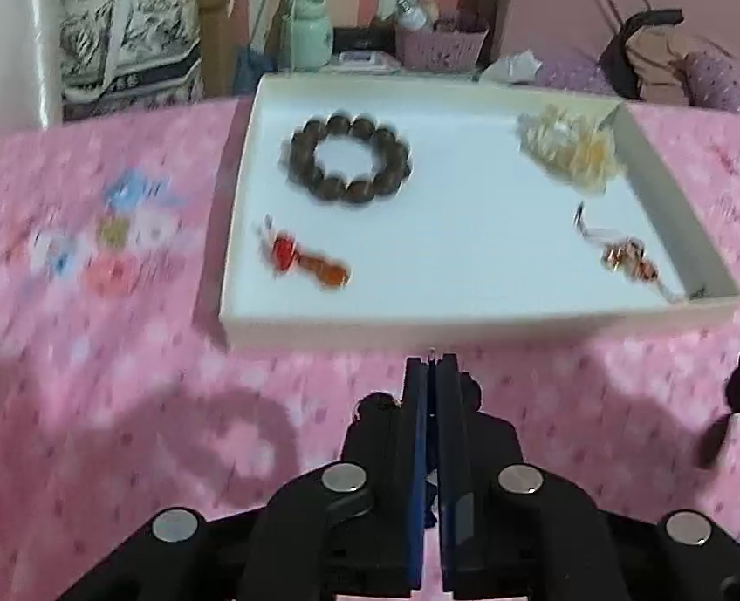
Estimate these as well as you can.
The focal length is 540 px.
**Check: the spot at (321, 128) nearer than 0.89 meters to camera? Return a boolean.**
true

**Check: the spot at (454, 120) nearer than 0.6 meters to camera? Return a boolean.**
true

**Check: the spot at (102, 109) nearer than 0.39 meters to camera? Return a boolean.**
false

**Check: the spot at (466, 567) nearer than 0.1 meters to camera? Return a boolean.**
true

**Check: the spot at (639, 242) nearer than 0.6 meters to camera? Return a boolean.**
true

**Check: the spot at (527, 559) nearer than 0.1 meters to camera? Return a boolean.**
true

